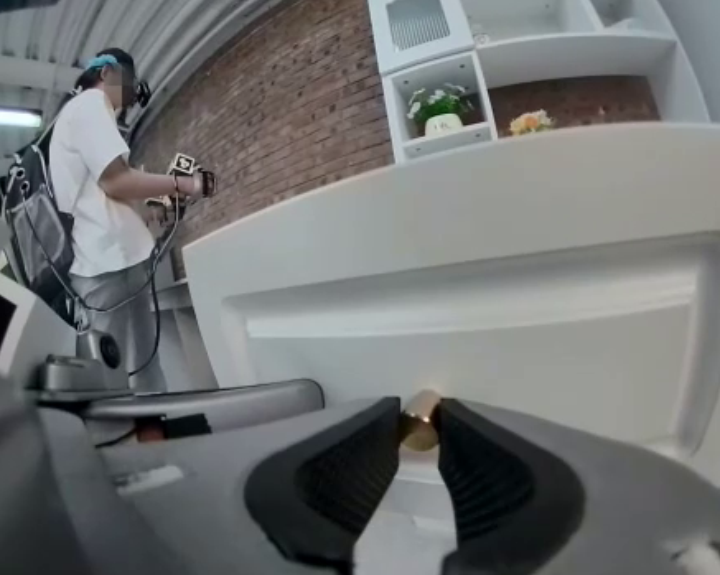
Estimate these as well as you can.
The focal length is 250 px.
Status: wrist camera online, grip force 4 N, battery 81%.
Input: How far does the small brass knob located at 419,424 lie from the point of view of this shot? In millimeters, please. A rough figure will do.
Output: 98 mm
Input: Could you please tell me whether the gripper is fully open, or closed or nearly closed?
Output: The gripper is nearly closed, with its jaw tips on either side of a small knob.
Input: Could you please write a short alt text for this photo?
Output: A gripper's black jaws close in on a small brass knob on a white panel, with a person wearing a backpack standing near a brick wall.
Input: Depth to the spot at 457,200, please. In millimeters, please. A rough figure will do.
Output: 91 mm
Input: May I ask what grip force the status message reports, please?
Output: The reported grip force is 4 N.
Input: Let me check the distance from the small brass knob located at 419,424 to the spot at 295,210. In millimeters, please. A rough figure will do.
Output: 118 mm
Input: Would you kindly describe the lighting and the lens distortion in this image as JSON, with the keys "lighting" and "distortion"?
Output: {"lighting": "indoor, with a bright ceiling light at the upper left", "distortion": "strong wide-angle curvature"}
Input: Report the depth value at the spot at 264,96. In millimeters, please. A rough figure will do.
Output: 1248 mm
